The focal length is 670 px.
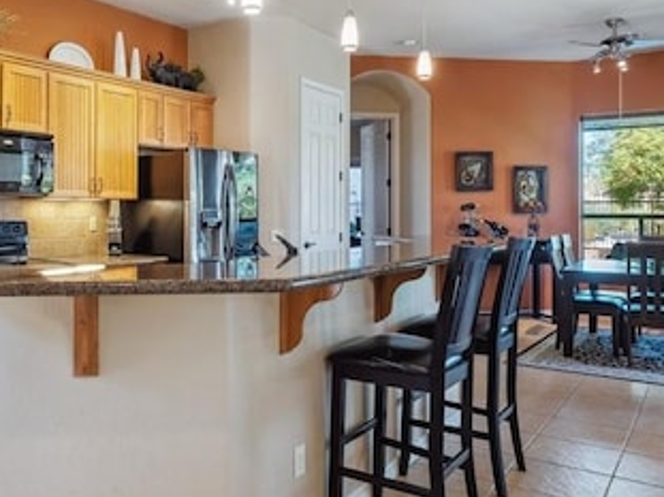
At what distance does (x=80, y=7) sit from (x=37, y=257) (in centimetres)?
191

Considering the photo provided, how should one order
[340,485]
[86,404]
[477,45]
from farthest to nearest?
1. [477,45]
2. [340,485]
3. [86,404]

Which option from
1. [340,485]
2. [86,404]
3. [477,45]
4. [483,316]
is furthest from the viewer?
[477,45]

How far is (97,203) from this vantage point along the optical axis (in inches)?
195

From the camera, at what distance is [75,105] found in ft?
14.4

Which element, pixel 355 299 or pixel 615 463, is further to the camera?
pixel 615 463

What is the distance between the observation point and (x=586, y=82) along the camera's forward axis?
25.7 feet

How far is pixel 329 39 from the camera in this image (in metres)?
6.23

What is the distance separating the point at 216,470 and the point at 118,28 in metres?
4.06

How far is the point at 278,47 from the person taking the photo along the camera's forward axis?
18.3ft

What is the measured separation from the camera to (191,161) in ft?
15.9

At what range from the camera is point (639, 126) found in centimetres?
771

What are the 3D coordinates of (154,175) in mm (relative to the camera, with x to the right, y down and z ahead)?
(-1388, -567, 5034)

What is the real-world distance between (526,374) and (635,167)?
3476mm

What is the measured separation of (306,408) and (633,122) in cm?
640

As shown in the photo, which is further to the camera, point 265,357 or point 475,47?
point 475,47

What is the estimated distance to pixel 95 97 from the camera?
453 centimetres

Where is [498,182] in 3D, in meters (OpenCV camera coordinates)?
(1.80, -0.76, 7.87)

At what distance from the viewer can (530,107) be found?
7866 millimetres

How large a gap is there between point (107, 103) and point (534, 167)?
501 centimetres

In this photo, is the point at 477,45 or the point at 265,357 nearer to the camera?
the point at 265,357

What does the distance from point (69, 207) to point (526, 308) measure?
5.23 meters

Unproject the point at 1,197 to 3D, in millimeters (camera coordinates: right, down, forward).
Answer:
(-2132, -327, 4011)
